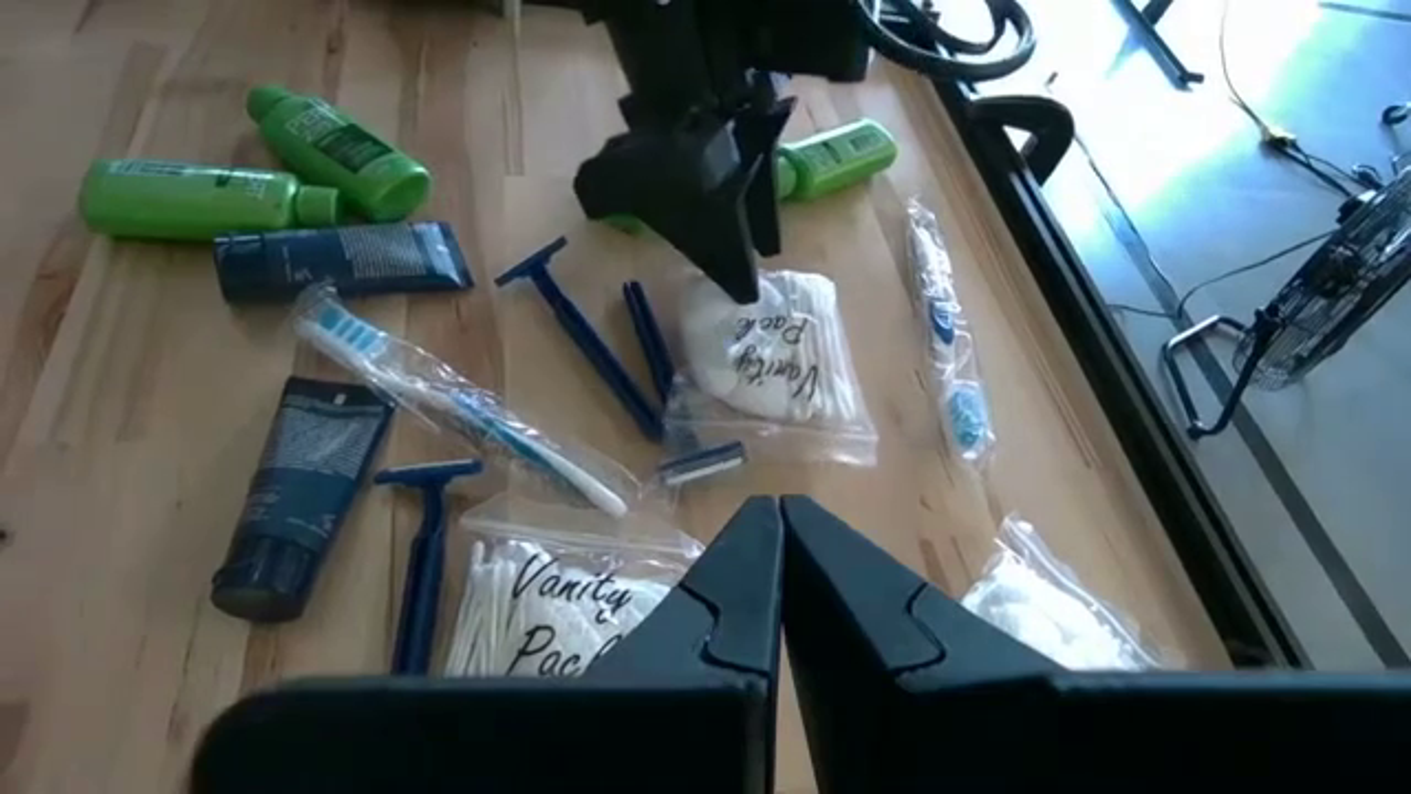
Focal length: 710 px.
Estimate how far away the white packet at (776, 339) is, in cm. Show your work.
Real size ≈ 9.4 cm
Edges: (768, 457), (782, 273)
Size in pixels = √((782 − 768)² + (457 − 273)²) = 185 px
Depth = focal length × real size / size in pixels = 710 × 9.4 / 185 = 36.1 cm
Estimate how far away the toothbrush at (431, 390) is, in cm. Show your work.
Real size ≈ 16.3 cm
Edges: (303, 311), (626, 511)
Size in pixels = √((626 − 303)² + (511 − 311)²) = 380 px
Depth = focal length × real size / size in pixels = 710 × 16.3 / 380 = 30.5 cm
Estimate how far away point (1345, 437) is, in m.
1.726
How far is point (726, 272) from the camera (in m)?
0.327
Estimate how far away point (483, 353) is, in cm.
32.9
